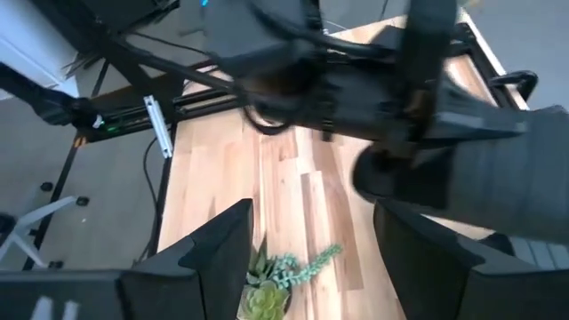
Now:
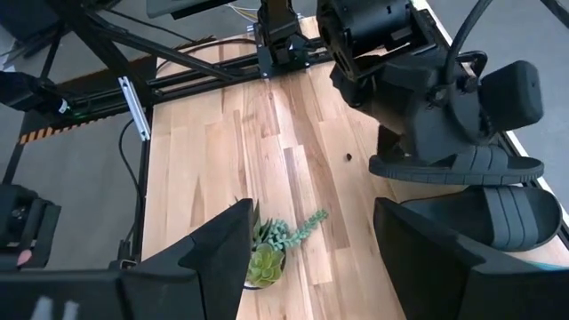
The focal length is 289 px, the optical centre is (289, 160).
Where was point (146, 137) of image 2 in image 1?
[168, 154]
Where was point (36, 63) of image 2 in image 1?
[92, 73]
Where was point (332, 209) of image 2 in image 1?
[346, 243]
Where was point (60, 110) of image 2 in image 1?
[94, 125]
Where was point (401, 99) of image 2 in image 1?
moved
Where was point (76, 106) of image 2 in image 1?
[109, 121]
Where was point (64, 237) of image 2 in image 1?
[104, 237]
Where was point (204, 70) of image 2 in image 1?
[224, 89]
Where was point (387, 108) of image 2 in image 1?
moved
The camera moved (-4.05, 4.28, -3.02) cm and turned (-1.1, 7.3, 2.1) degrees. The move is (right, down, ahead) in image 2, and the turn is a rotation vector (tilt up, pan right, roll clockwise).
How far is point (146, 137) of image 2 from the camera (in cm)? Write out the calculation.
Match in image 1: (168, 154)
Lens distortion: small
Corrected for the turn = (168, 154) rotated by (1.1, -7.3, -2.1) degrees = (122, 153)
Shift in x = 122 − 146 = -24 px
Pixels from centre = 122 − 289 = -167 px
Depth = (focal length × move right − pixels from centre × move ahead) ÷ shift = (289 × (-4.05) − (-167) × (-3.02)) ÷ (-24) = (-1170.45 − 504.34) ÷ (-24) = -1674.79 ÷ (-24) = 69.8 cm
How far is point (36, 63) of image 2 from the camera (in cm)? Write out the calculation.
Match in image 1: (92, 73)
Lens distortion: small
Corrected for the turn = (92, 73) rotated by (1.1, -7.3, -2.1) degrees = (27, 66)
Shift in x = 27 − 36 = -9 px, too small to triangulate
Depth by eye ≈ 249.3 cm
